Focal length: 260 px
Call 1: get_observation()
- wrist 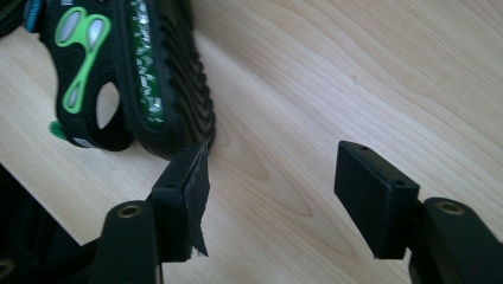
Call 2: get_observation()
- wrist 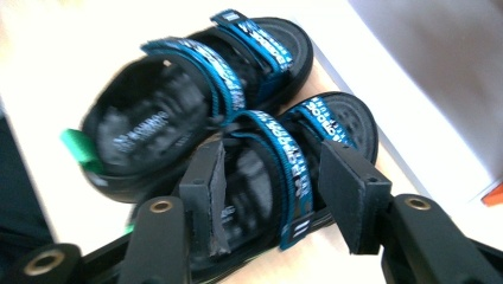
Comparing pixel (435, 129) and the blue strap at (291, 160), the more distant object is pixel (435, 129).
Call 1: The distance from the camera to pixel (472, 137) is 7.5 inches.
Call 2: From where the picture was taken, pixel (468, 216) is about 7.6 inches away.
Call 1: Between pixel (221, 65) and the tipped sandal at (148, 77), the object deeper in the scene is pixel (221, 65).
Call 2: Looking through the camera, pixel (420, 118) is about 8.6 inches away.
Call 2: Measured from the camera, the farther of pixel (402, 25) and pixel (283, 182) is pixel (402, 25).
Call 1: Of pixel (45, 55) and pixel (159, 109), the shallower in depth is pixel (159, 109).
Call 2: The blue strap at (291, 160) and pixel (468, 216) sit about 6.5 inches from each other.
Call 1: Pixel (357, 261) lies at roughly 6.8 inches from the camera.
